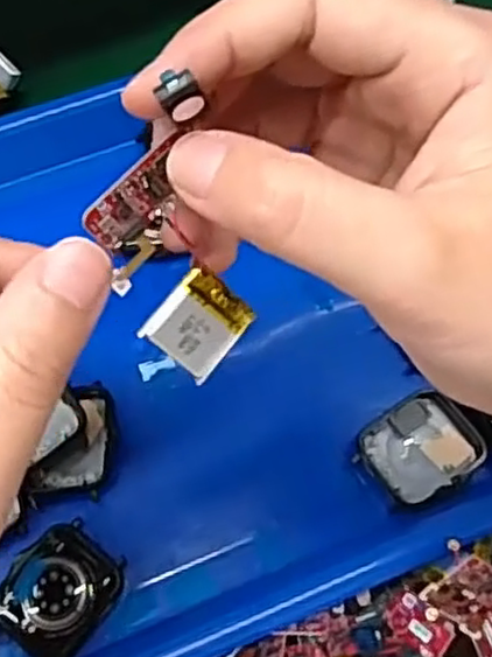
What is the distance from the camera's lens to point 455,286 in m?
0.154

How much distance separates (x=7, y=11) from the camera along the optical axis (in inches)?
46.76

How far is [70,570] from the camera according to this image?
29.1cm

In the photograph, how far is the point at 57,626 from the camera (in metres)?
0.284

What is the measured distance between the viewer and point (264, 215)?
0.147 m

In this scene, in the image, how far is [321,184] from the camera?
0.148 meters

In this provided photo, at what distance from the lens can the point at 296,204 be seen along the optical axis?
146mm

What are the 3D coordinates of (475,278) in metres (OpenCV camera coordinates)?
(0.043, -0.010, 0.156)

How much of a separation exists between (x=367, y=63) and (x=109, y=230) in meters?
0.062

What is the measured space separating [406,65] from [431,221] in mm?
32

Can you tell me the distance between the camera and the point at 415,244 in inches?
6.01

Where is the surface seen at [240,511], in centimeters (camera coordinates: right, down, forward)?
(-0.3, 7.0, 31.3)

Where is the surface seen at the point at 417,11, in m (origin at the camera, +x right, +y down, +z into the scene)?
(0.033, -0.063, 0.156)

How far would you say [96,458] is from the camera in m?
0.308
